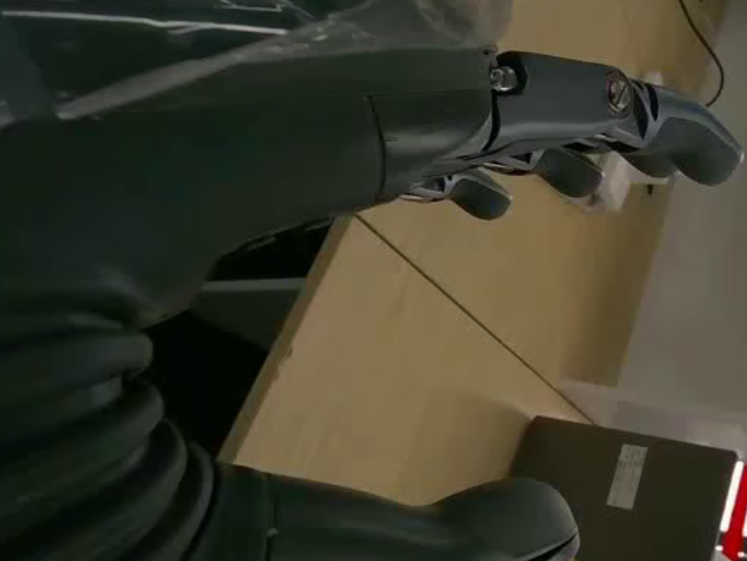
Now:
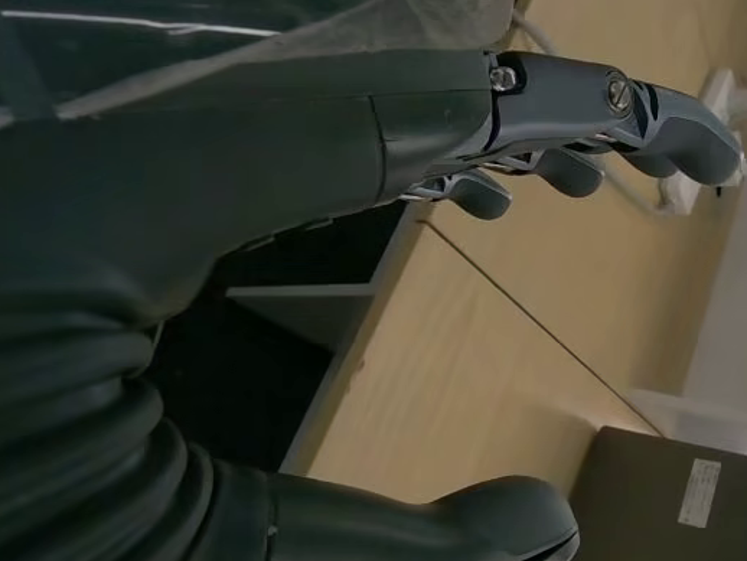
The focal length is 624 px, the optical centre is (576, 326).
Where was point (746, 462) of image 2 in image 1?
[670, 446]
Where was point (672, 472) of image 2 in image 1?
[603, 458]
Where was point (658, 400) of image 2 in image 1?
[591, 390]
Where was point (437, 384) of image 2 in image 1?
[367, 373]
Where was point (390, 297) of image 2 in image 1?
[315, 290]
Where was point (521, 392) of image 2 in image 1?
[453, 383]
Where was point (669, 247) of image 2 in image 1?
[602, 243]
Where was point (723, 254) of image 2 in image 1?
[655, 251]
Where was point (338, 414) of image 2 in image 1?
[264, 401]
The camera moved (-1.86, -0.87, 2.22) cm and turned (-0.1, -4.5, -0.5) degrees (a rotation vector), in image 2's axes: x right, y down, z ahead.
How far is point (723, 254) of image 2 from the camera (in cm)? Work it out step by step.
In image 1: (655, 251)
Lens distortion: small
Corrected for the turn = (655, 251) rotated by (0.1, 4.5, 0.5) degrees = (706, 250)
Shift in x = 706 − 723 = -17 px
Pixels from centre = 706 − 576 = 130 px
Depth = (focal length × move right − pixels from centre × move ahead) / shift = (624 × (-1.86) − 130 × 2.22) / (-17) = (-1160.64 − 288.6) / (-17) = -1449.24 / (-17) = 85.2 cm
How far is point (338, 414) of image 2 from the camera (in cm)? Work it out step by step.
In image 1: (264, 401)
Lens distortion: small
Corrected for the turn = (264, 401) rotated by (0.1, 4.5, 0.5) degrees = (323, 395)
Shift in y = 395 − 414 = -19 px
Pixels from centre = 395 − 326 = 69 px
Depth = (focal length × move down − pixels from centre × move ahead) / shift = (624 × (-0.87) − 69 × 2.22) / (-19) = (-542.88 − 153.18) / (-19) = -696.06 / (-19) = 36.6 cm
